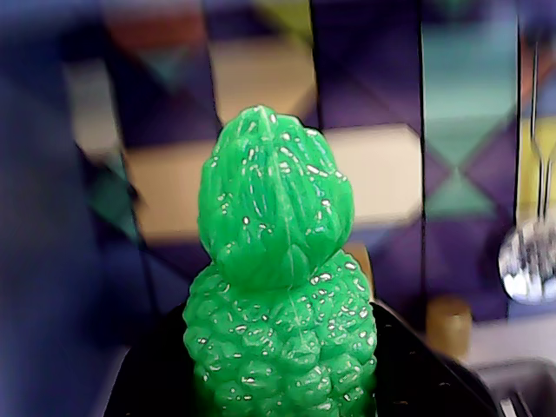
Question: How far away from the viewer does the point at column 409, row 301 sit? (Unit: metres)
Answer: 0.68 m

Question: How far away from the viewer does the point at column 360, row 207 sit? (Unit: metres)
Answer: 0.64 m

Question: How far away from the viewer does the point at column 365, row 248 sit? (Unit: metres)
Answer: 0.65 m

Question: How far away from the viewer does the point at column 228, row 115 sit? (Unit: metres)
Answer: 0.59 m

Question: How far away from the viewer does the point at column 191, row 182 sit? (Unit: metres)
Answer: 0.62 m

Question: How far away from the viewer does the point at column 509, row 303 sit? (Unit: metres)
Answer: 0.68 m

